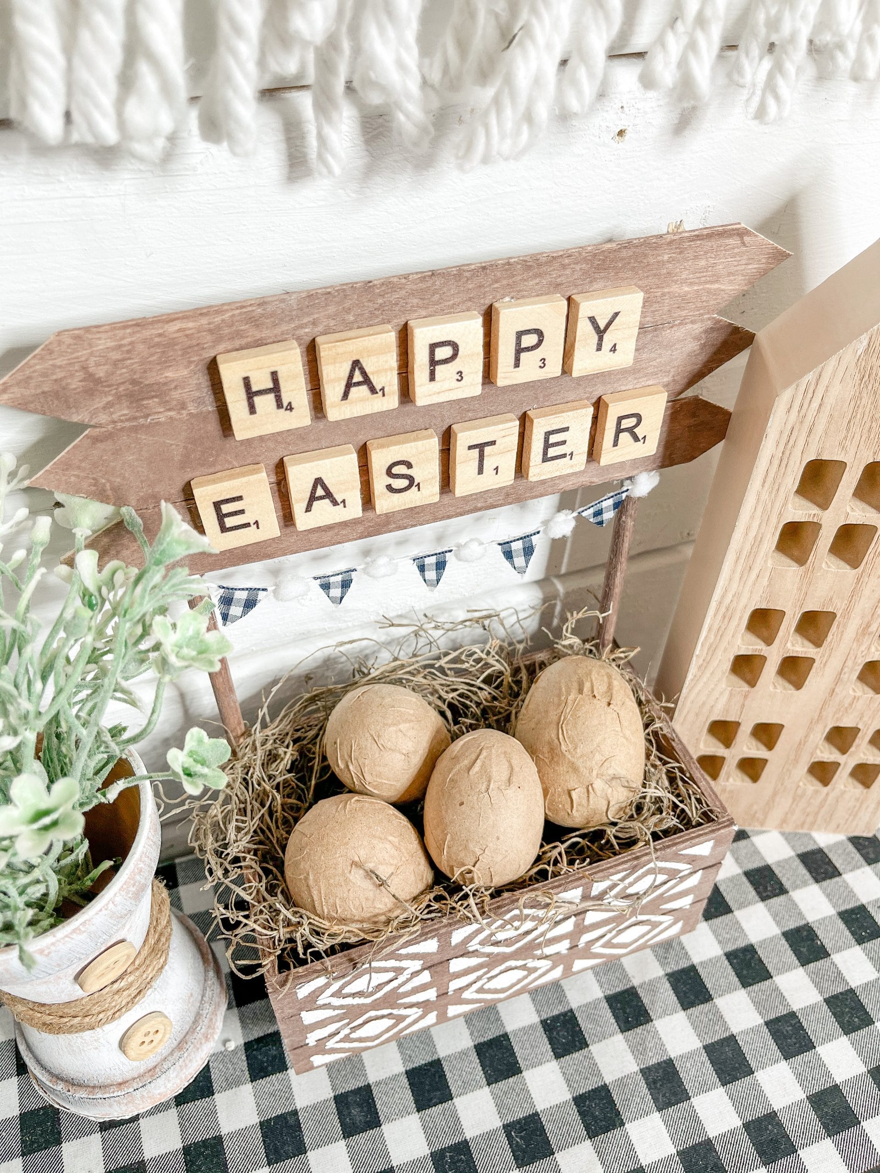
The physical width of the wooden dowel leg near (x=616, y=570) comes out to 0.6 centimeters.
At its longest, the brown egg near (x=583, y=740) measures roughly 4.5 centimeters.
In this photo, of the scrabble tile near (x=264, y=390) and the brown egg near (x=583, y=740), the one closer to the camera is the scrabble tile.
Along its longest axis, the dried moss nest measures 13.1 centimeters.
The wooden crate has a depth from the camera of 28.7 centimeters.
The wooden dowel leg near (x=616, y=570) sits 31.4 centimeters from the camera.
